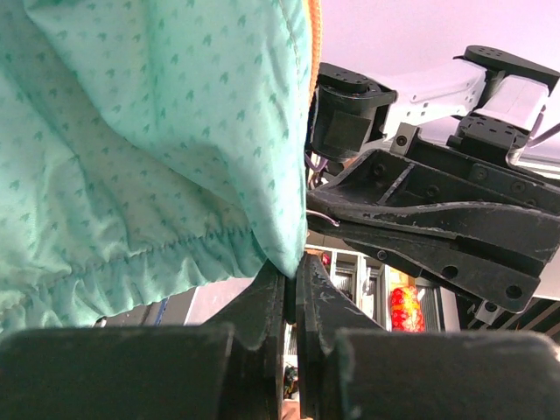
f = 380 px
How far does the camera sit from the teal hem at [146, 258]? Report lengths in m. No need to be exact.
0.15 m
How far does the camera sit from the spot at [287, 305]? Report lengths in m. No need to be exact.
0.10 m
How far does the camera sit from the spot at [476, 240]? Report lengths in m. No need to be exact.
0.18 m
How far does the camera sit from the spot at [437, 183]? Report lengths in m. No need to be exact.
0.19 m
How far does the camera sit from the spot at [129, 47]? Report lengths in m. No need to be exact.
0.11 m
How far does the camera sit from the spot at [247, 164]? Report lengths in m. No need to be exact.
0.11 m
